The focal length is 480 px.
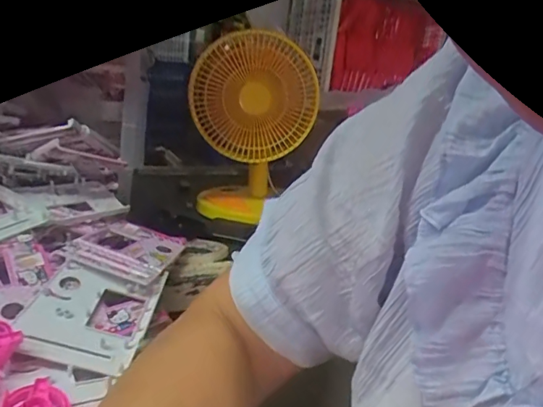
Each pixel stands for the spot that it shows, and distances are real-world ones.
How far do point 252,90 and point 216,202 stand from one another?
0.746ft

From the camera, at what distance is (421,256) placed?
0.740ft

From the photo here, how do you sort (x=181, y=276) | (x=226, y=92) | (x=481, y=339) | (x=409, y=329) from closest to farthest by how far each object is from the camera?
(x=481, y=339) → (x=409, y=329) → (x=181, y=276) → (x=226, y=92)

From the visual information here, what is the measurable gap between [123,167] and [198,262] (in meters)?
0.18

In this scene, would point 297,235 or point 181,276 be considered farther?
point 181,276

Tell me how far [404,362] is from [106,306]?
0.35 meters

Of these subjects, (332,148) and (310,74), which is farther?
(310,74)

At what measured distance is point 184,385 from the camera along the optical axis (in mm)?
272

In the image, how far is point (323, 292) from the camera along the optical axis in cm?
27.5

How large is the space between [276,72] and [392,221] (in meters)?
0.60

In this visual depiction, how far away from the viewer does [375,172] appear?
26.8cm

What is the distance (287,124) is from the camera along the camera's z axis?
818 millimetres

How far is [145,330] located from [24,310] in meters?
0.12

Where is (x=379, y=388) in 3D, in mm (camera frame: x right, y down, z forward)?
(59, 101, 259)

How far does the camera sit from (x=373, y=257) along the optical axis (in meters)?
0.25

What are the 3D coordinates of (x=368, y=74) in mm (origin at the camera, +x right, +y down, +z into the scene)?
(466, -620, 2294)

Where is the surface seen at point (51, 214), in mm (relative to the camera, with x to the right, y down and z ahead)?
(-288, 15, 624)

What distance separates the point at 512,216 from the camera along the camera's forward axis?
0.680ft

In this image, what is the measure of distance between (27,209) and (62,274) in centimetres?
13.2

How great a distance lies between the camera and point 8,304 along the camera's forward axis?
1.521 feet

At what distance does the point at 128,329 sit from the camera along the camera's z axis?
0.49 meters

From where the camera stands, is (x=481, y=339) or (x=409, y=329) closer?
(x=481, y=339)

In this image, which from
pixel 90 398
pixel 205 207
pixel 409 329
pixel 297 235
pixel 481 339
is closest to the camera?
pixel 481 339
